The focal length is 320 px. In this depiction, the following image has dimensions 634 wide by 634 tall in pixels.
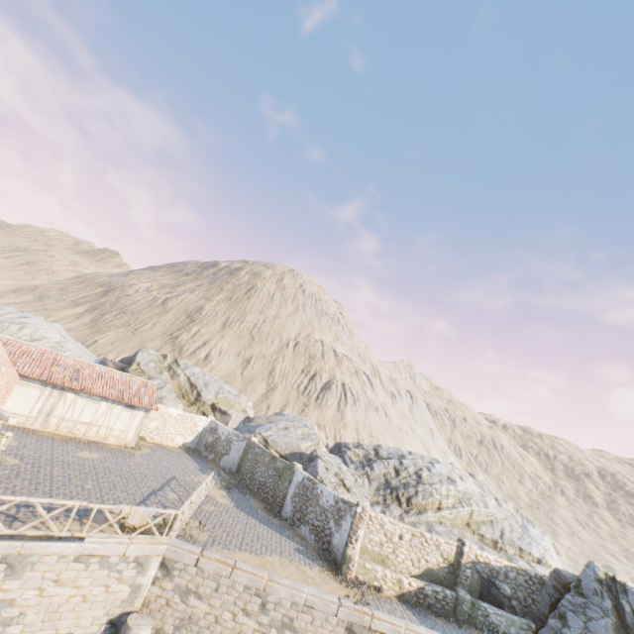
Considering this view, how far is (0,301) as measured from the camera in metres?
60.3

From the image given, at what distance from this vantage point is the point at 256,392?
52.9 meters

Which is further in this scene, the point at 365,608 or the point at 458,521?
the point at 458,521

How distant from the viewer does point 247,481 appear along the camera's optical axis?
24.3 meters

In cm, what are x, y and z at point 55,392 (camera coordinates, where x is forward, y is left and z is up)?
(2047, 1685, -489)

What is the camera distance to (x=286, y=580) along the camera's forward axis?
1311cm

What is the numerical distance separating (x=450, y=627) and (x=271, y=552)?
874 cm

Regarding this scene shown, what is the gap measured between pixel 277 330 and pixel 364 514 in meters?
58.5

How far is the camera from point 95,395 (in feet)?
71.4

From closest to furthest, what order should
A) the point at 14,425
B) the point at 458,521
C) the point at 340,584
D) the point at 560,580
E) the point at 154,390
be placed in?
the point at 340,584 < the point at 560,580 < the point at 14,425 < the point at 458,521 < the point at 154,390

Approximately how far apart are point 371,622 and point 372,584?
2.58 meters

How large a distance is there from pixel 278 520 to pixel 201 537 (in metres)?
6.65

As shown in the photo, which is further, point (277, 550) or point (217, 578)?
point (277, 550)

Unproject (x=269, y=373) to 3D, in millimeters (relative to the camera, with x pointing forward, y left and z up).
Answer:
(58562, 8693, -10523)

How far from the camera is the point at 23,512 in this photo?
11.4 m

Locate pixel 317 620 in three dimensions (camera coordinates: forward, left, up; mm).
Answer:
(12711, -20, -12175)

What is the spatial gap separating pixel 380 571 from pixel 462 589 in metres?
4.38

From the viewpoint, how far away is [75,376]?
70.1ft

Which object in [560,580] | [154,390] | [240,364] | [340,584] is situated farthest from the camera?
[240,364]

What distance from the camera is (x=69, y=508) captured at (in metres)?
12.7

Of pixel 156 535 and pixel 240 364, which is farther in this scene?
pixel 240 364

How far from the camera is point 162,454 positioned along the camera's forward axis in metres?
24.4

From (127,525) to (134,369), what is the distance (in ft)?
76.0
